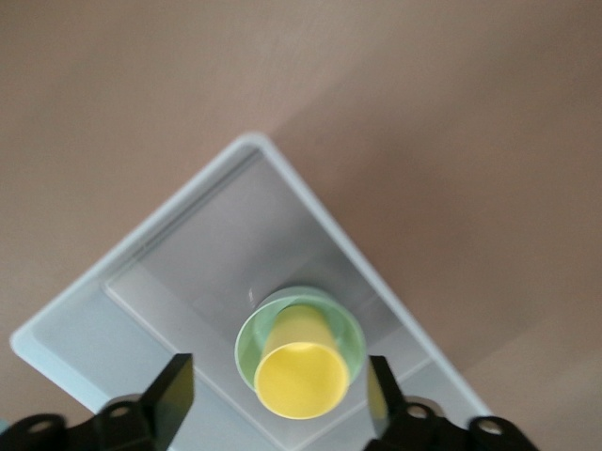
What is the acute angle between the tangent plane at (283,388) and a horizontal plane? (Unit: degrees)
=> 44
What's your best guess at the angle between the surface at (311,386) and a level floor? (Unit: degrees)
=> 40
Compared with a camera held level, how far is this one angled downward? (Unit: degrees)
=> 73
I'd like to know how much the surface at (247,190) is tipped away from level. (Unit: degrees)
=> 1
